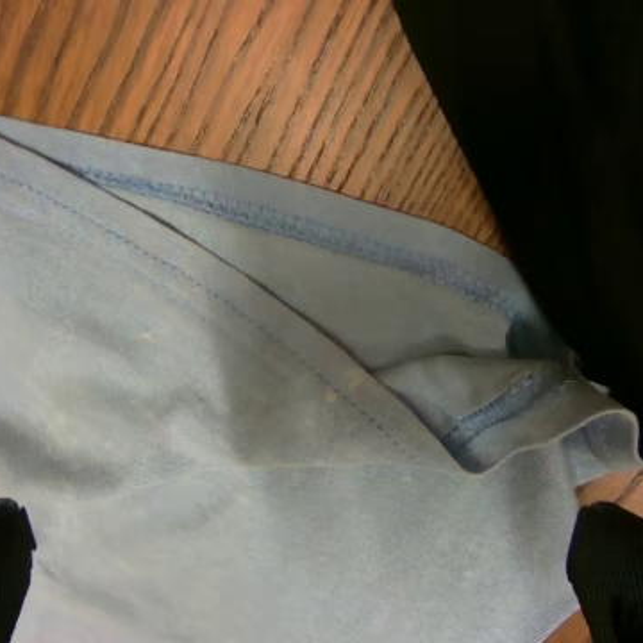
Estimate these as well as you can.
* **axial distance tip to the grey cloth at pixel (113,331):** 8 centimeters.
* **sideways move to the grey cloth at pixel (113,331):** Left: 6 centimeters.
